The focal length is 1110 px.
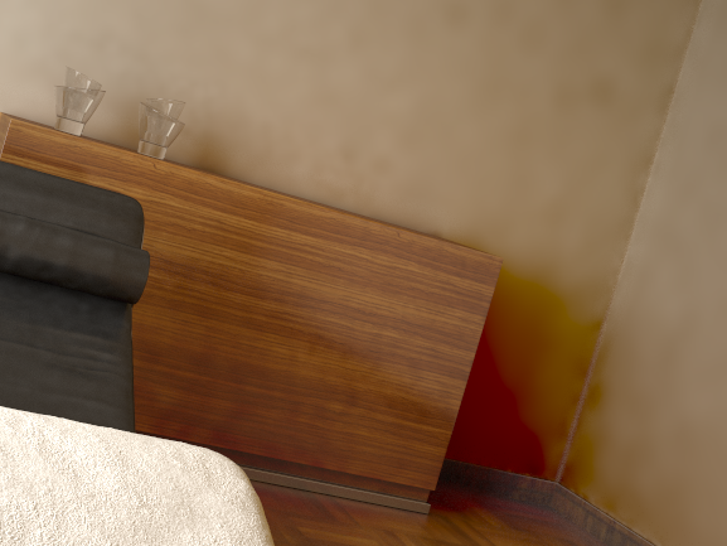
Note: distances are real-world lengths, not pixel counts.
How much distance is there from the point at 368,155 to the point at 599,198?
38.8 inches

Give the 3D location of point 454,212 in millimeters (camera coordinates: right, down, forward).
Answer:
(333, -227, 4176)

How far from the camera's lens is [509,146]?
13.8 ft

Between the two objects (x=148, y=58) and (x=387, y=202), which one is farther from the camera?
(x=387, y=202)

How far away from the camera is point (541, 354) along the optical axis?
4.43 m

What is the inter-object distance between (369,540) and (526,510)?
3.83 ft

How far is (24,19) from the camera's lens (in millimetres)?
3449

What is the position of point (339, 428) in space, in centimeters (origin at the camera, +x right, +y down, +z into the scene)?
(-8, 50, 365)

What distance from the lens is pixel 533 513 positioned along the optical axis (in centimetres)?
434

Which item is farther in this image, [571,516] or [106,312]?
[571,516]

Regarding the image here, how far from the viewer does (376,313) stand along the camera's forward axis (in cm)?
363

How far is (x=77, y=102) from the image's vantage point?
10.6 feet

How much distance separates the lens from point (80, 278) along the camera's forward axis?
2478 millimetres

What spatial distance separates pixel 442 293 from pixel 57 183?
1487 millimetres

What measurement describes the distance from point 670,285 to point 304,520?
1.72 meters

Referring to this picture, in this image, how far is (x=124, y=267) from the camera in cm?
251

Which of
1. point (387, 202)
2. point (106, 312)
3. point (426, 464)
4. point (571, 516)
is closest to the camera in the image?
point (106, 312)

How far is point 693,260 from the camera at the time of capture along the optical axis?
13.7 ft

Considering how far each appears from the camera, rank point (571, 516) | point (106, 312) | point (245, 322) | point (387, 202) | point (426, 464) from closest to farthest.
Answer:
point (106, 312)
point (245, 322)
point (426, 464)
point (387, 202)
point (571, 516)

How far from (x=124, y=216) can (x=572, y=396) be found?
2395 mm

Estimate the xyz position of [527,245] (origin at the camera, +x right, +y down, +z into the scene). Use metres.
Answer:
(0.62, -0.11, 4.32)

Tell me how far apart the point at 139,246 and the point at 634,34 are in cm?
245

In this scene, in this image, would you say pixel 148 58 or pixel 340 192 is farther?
pixel 340 192
